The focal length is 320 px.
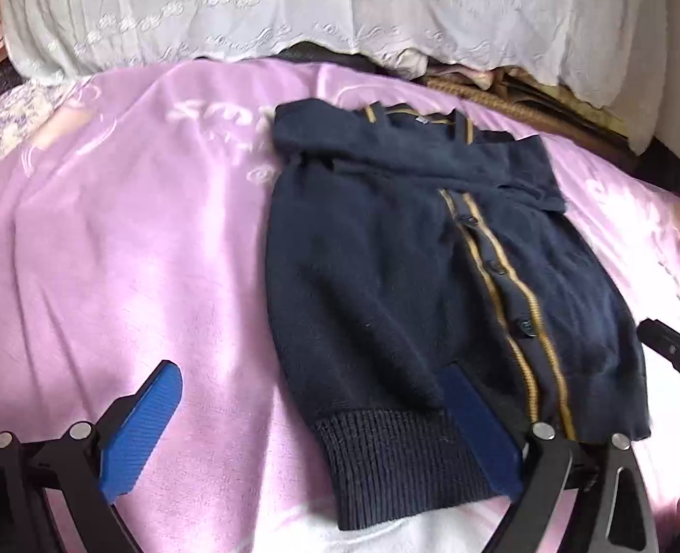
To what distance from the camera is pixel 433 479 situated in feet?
0.410

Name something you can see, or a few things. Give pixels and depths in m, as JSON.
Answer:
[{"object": "small navy cardigan", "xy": [367, 266], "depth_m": 0.209}, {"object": "pink blanket", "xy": [108, 246], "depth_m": 0.176}]

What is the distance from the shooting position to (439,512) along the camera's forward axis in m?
0.120

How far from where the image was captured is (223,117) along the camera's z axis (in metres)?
0.347

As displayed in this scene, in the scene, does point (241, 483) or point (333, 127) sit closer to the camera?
point (241, 483)

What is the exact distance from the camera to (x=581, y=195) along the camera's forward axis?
38.3 centimetres

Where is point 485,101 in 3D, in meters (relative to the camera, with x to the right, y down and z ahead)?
(0.324, -0.377, 0.569)

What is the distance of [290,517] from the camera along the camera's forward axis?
4.41 inches

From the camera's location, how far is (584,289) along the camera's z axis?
9.41 inches

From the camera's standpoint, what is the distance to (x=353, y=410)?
0.474 ft

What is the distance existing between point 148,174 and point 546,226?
404 mm

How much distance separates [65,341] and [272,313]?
0.127 m

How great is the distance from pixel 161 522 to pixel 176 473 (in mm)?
27

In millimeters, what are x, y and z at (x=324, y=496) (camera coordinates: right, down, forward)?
(-5, 102, 123)

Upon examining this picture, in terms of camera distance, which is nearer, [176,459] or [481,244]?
[176,459]

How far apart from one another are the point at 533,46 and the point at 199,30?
2.296 feet

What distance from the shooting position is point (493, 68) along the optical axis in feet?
1.830

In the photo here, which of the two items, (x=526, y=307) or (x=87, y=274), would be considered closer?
(x=87, y=274)
